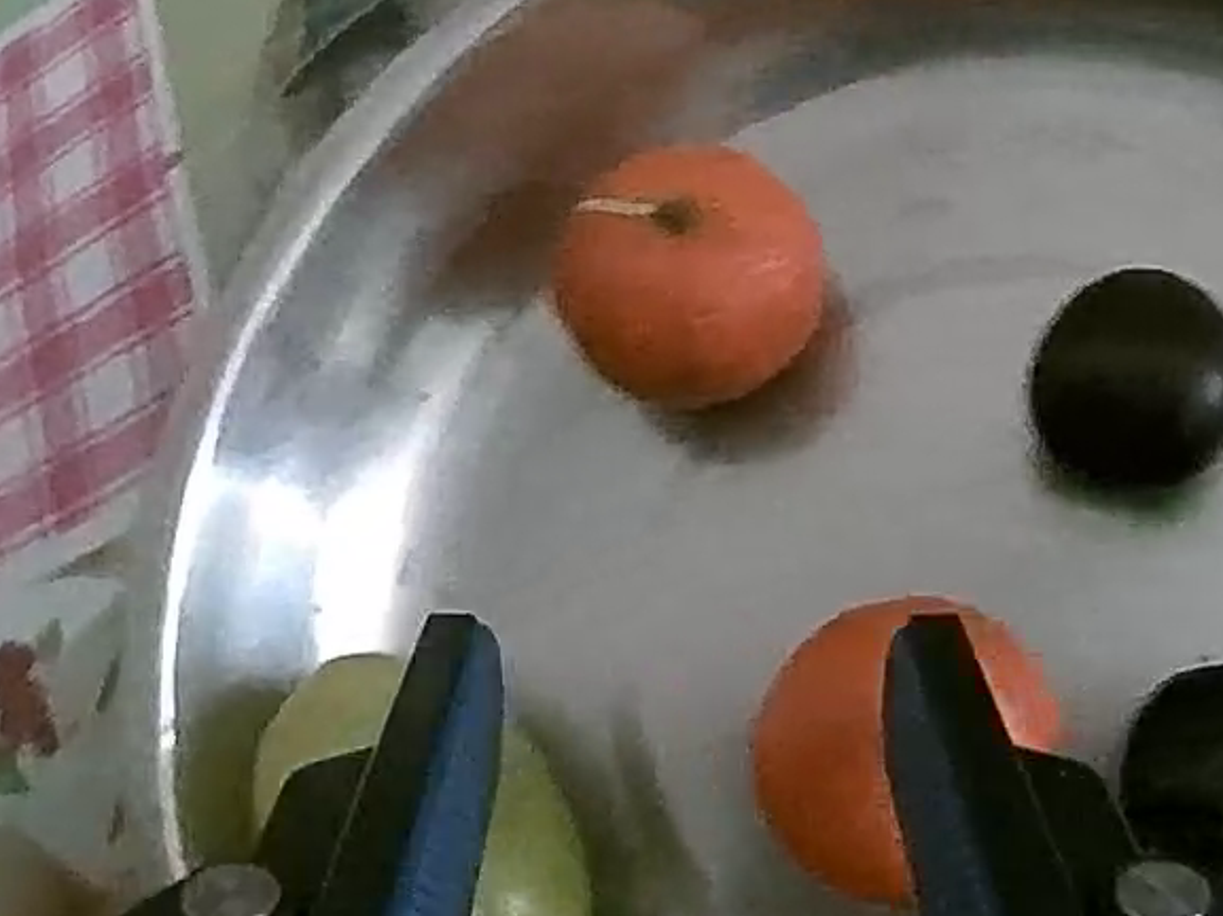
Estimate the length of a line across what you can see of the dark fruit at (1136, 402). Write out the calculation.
Physical size ≈ 2.7 cm
Opposite edges: (1136, 268), (1136, 488)
Size in the image = 488 − 268 = 220 px
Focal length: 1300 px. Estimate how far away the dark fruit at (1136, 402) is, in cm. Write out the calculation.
Depth = focal length × physical size ÷ size in the image = 1300 × 2.7 ÷ 220 = 16.0 cm
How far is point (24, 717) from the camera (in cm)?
20.0
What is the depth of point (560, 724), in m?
0.17
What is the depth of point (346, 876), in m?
0.08
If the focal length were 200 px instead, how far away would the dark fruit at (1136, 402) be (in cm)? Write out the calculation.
Depth = focal length × physical size ÷ size in the image = 200 × 2.7 ÷ 220 = 2.5 cm
